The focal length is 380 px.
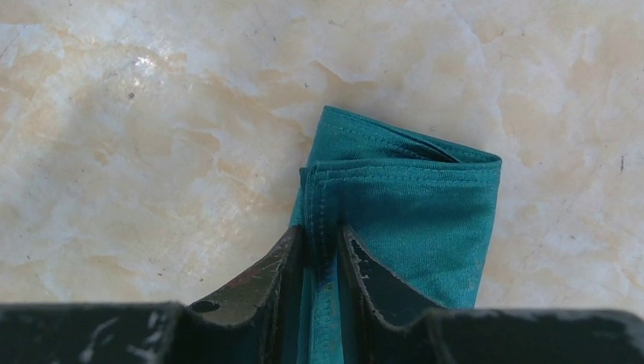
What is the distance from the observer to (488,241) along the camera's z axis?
0.16 metres

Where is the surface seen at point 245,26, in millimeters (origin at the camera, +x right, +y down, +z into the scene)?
(-32, -65, 158)

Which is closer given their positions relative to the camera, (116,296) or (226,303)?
(226,303)

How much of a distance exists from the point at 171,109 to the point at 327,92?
0.218 feet

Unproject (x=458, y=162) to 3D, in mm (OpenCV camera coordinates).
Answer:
(56, -8, 154)

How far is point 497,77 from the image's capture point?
16.2 centimetres

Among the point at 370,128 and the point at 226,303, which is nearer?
the point at 226,303

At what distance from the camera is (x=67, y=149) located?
0.16m

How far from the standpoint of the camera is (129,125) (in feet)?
0.53

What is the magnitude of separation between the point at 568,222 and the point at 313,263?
118mm

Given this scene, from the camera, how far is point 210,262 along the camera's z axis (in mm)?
168

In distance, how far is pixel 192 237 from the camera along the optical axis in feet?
0.55

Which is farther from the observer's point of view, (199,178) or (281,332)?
(199,178)

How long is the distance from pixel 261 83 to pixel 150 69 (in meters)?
0.05

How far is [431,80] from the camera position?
16.2 cm

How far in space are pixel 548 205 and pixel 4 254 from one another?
0.791ft

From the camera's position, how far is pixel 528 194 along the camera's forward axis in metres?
0.17

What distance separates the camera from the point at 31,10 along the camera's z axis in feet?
0.51

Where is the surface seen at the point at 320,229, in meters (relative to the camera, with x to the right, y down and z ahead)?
(0.000, 0.019, 0.150)

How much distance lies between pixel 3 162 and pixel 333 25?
5.98 inches

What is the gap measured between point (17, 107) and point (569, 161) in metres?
0.24
